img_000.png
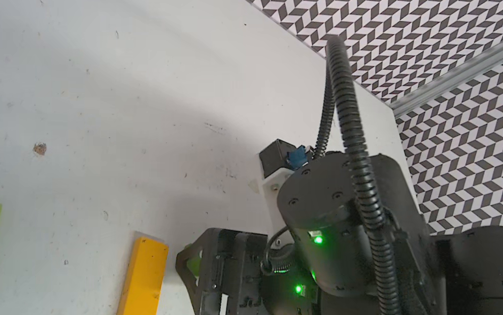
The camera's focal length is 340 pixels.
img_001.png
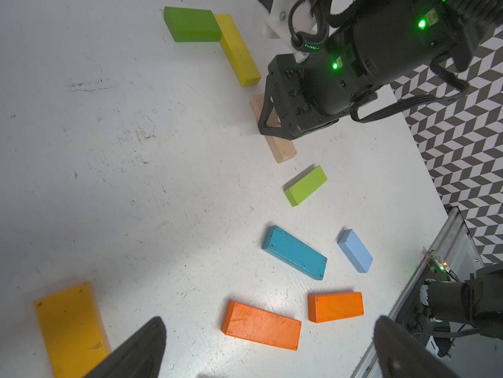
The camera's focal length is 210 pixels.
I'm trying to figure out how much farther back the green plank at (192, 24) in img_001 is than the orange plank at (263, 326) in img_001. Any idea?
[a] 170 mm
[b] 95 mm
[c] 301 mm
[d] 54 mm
[d]
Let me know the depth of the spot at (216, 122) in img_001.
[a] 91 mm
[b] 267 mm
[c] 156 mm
[b]
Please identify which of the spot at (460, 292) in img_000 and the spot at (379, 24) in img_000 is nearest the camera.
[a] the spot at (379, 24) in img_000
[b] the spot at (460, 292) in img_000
[b]
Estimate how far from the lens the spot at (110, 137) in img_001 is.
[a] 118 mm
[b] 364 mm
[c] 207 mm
[c]
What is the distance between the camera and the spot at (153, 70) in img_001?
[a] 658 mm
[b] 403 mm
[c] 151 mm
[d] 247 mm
[d]
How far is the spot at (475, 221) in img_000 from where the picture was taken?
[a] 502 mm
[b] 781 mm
[b]
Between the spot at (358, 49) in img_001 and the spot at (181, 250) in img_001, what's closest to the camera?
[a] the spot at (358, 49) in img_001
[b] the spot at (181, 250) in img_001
[a]
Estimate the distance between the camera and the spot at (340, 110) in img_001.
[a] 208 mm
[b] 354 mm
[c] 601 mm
[a]
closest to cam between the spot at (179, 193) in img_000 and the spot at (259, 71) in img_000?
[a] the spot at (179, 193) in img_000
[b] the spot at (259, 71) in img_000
[a]
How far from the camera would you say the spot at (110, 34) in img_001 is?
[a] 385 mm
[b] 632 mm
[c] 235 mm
[c]
